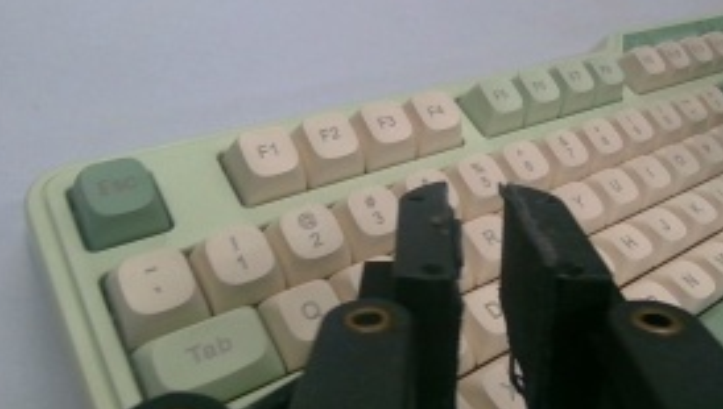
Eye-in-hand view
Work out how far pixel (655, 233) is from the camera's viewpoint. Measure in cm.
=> approx. 17.4 centimetres
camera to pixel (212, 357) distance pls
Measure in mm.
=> approx. 122 millimetres
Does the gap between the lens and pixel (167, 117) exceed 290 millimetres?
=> no
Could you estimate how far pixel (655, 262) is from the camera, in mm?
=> approx. 171 millimetres
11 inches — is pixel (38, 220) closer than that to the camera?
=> yes
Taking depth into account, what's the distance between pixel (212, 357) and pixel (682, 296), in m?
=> approx. 0.131 metres
